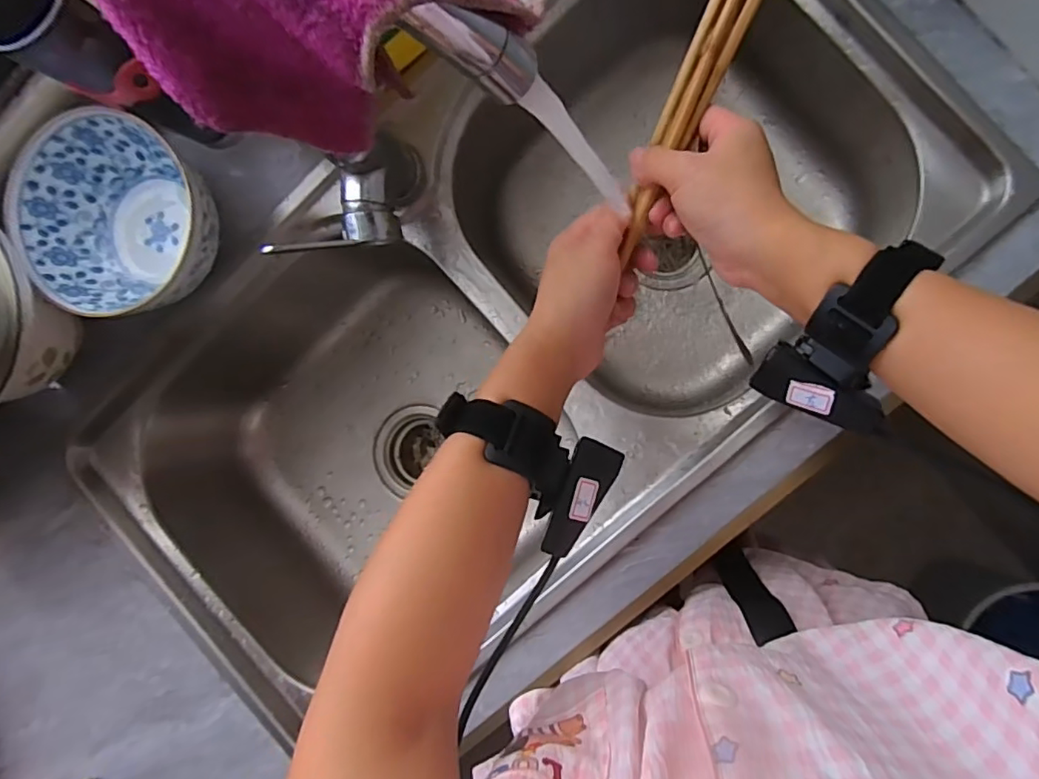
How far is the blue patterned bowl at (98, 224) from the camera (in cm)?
44.7
